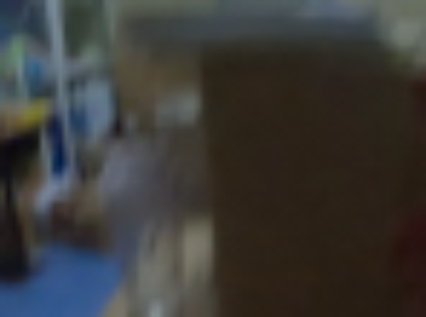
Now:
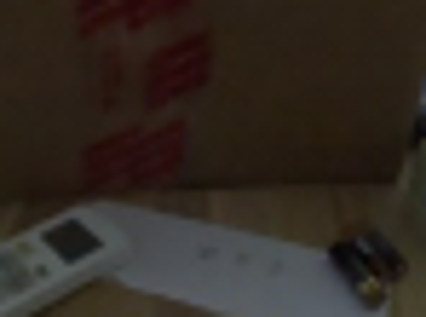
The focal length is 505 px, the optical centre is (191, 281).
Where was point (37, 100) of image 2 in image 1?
[355, 302]
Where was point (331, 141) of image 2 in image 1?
out of view
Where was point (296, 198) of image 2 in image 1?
out of view
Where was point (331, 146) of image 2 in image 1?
out of view
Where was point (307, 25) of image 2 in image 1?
out of view
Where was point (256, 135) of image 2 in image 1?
out of view
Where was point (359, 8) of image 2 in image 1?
out of view
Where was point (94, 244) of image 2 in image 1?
out of view
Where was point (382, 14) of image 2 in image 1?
out of view
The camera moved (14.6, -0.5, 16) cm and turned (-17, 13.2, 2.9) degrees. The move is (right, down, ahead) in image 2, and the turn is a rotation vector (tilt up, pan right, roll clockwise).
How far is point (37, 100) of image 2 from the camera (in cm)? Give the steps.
Match in image 1: (355, 302)
Lens distortion: too large to triangulate
Depth ≈ 31.0 cm
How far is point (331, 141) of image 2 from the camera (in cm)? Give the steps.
Match in image 1: out of view, so can't triangulate
Depth ≈ 36.4 cm
